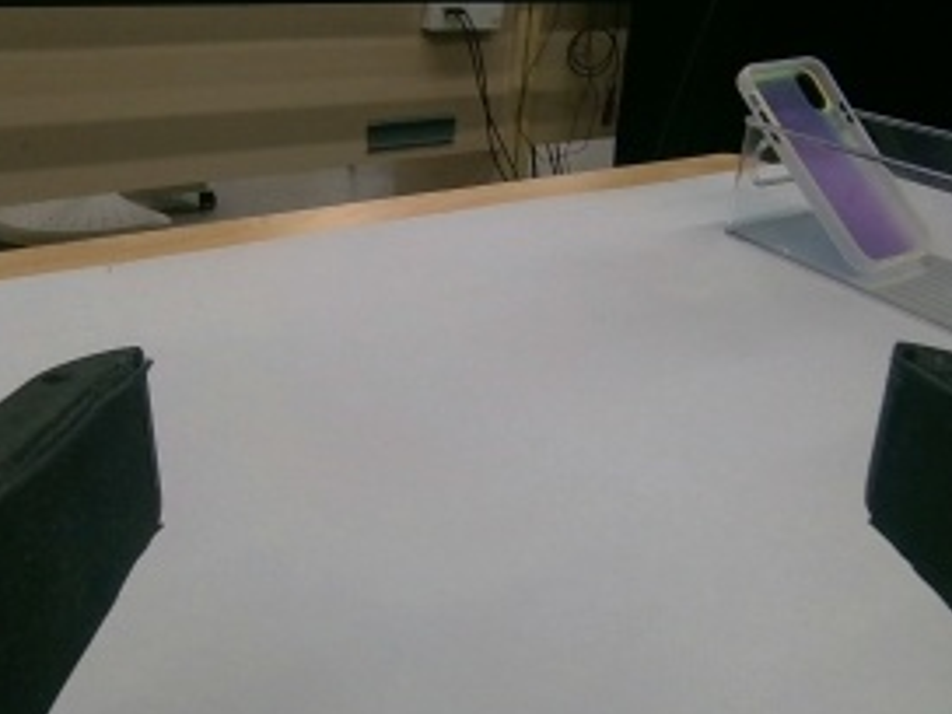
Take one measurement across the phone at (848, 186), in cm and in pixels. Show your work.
Physical size ≈ 14.9 cm
Edges: (769, 60), (898, 264)
Apparent size = √((898 - 769)² + (264 - 60)²) = 241 px
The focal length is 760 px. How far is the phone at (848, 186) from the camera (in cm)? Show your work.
Depth = focal length · physical size / apparent size = 760 · 14.9 / 241 = 47.0 cm
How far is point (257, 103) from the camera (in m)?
1.427
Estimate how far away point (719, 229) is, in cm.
49.3
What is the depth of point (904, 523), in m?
0.088
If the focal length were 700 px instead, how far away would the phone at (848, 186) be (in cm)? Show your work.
Depth = focal length · physical size / apparent size = 700 · 14.9 / 241 = 43.3 cm
